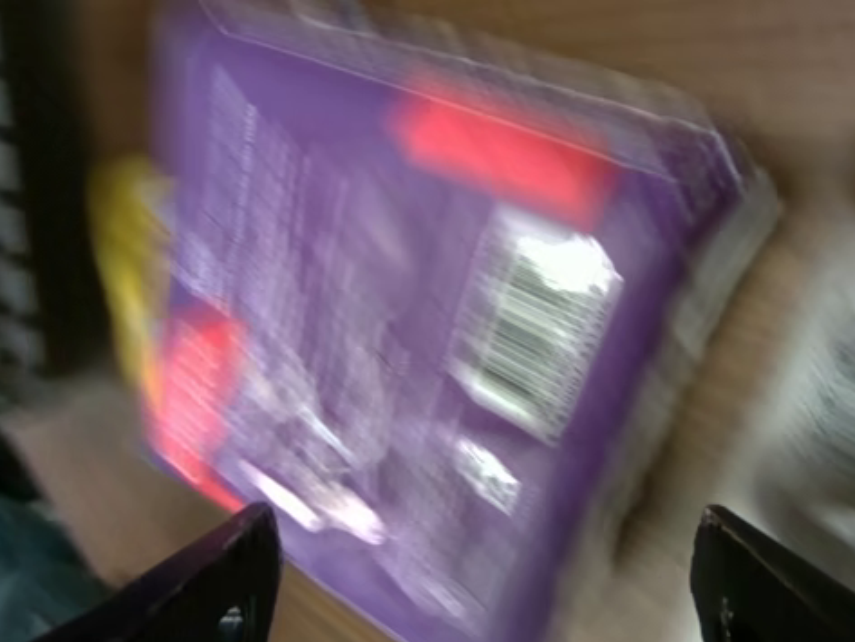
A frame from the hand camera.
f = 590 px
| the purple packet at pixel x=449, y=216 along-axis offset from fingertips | 2.8 cm |
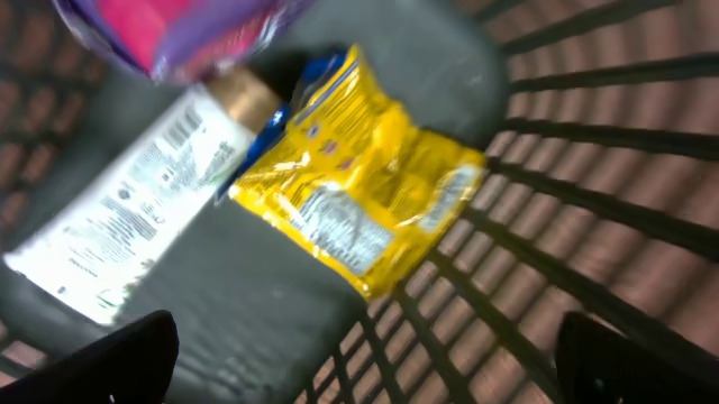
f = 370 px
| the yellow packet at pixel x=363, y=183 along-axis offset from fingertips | 17.9 cm |
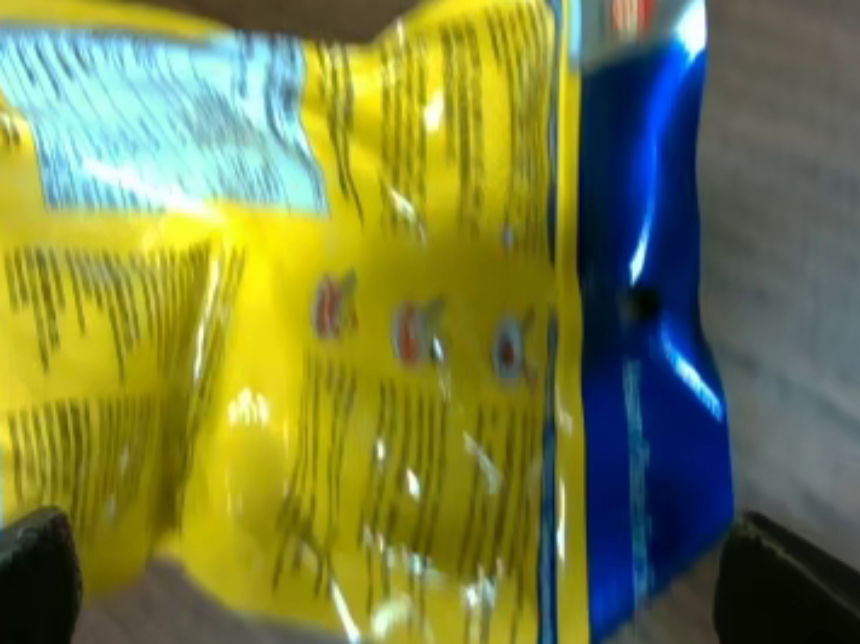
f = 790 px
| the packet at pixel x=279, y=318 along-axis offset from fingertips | 5.7 cm |
